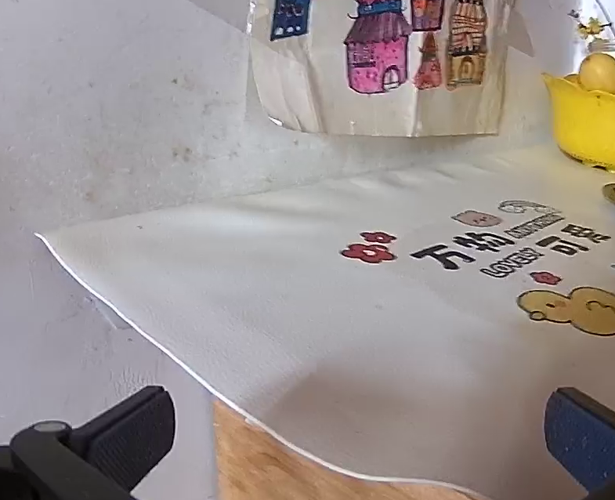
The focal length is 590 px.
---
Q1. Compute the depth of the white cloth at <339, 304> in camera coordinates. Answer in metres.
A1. approximately 0.277 meters

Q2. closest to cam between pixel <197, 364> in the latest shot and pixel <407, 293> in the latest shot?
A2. pixel <197, 364> in the latest shot

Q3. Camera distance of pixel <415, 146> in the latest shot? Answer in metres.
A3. approximately 0.560 meters

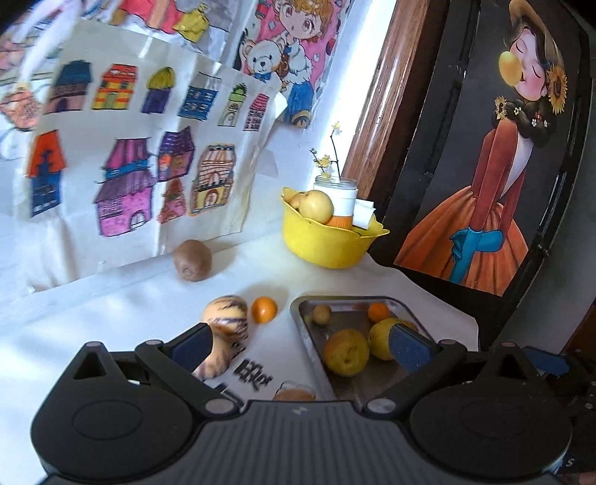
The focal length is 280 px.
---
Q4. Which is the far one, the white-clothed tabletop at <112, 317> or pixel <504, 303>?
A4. pixel <504, 303>

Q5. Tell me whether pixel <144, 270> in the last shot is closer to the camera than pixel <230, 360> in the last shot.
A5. no

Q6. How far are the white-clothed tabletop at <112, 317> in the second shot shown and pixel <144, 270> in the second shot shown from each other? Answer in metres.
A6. approximately 0.087 meters

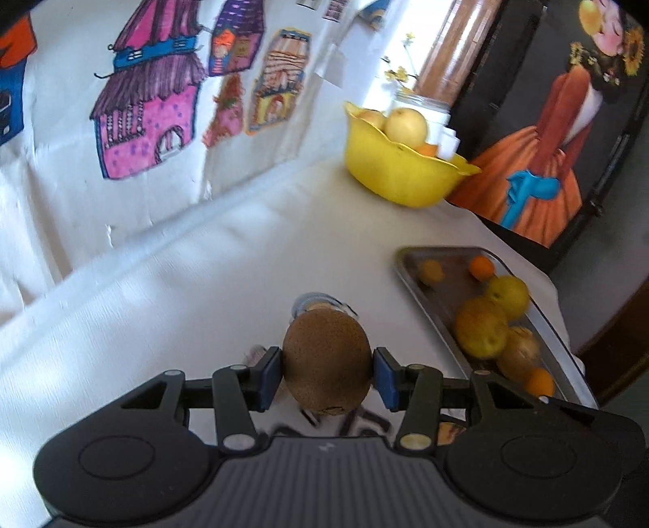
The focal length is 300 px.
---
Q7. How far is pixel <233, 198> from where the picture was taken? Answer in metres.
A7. approximately 0.280 meters

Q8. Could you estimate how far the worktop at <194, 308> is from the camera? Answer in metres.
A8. approximately 0.191 meters

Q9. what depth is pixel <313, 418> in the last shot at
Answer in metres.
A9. approximately 0.167 meters

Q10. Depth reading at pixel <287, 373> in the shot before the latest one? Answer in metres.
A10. approximately 0.280 meters

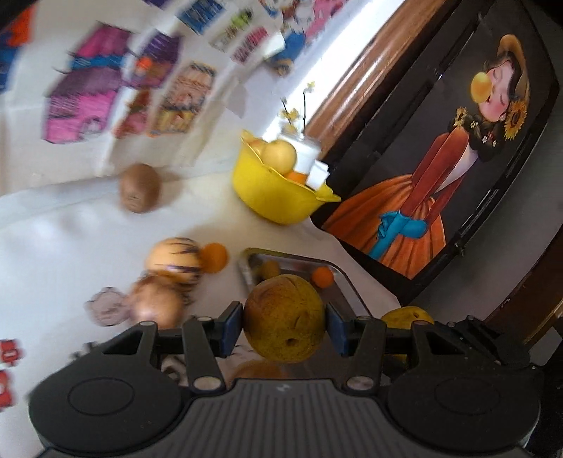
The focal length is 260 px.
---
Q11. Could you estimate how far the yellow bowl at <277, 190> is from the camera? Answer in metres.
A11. approximately 0.404 meters

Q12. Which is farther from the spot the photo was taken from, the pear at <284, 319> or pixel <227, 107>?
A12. pixel <227, 107>

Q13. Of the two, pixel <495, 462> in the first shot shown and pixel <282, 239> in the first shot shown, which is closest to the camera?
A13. pixel <495, 462> in the first shot shown

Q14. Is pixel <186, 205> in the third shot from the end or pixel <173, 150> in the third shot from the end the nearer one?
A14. pixel <173, 150> in the third shot from the end

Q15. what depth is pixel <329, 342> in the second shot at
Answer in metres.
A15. approximately 0.291 meters

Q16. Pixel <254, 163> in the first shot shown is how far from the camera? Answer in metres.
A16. approximately 0.441 meters

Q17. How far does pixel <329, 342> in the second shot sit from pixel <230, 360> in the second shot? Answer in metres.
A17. approximately 0.108 meters

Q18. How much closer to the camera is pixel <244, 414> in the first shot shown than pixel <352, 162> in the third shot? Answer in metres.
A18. 0.208 meters

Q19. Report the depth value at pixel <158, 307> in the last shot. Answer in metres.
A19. approximately 0.165 meters

